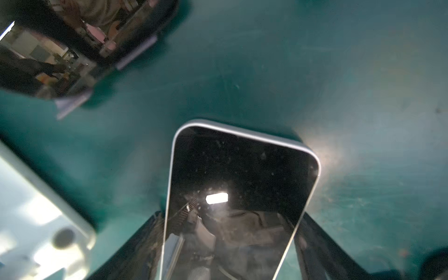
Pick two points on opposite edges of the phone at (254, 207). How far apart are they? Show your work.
Real size ≈ 7.0 cm
Opposite edges: (167, 198), (303, 212)
Apparent size = √((303 - 167)² + (212 - 198)²) = 137 px
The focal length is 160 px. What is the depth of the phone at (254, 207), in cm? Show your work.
Distance from the camera = focal length × real size / apparent size = 160 × 7.0 / 137 = 8.2 cm
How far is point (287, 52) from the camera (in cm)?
6.7
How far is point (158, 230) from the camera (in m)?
0.080
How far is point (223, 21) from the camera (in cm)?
6.4
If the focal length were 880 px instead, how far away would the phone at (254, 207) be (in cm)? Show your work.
Distance from the camera = focal length × real size / apparent size = 880 × 7.0 / 137 = 45.0 cm
